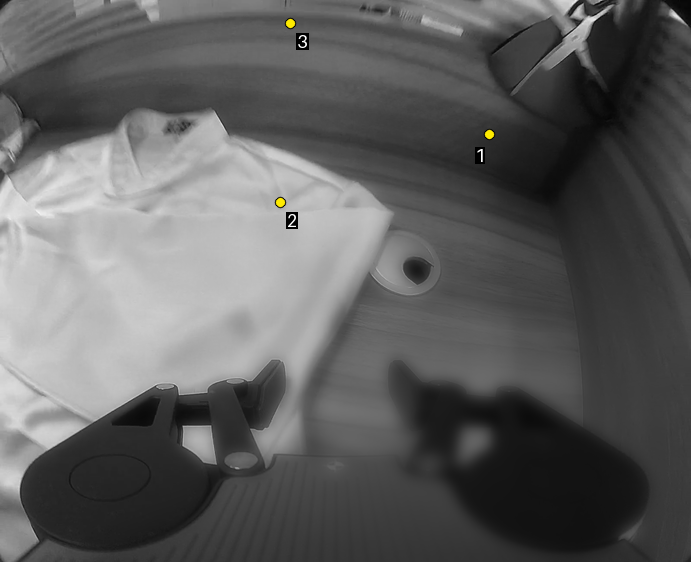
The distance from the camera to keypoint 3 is 8.7 inches.
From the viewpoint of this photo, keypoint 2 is 9.6 inches away.
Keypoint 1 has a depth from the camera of 10.5 inches.
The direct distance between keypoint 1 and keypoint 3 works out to 8.7 inches.
